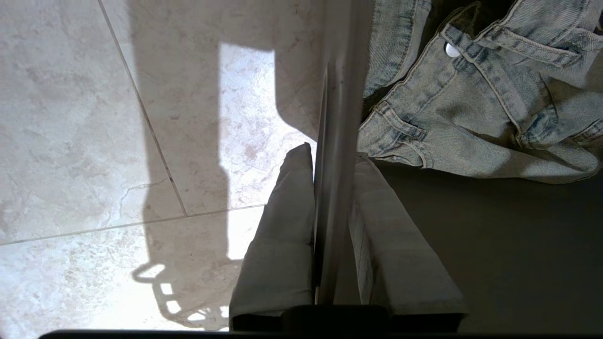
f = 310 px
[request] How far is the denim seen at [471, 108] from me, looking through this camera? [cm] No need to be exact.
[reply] It's 25 cm away.
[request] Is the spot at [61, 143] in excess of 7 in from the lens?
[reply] yes
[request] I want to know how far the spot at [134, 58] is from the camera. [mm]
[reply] I'd say 342 mm.
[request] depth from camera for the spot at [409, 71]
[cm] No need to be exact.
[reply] It's 24 cm away.
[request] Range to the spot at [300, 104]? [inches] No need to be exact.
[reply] The camera is 15 in from the spot at [300, 104].
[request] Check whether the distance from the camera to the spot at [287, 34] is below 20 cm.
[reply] no
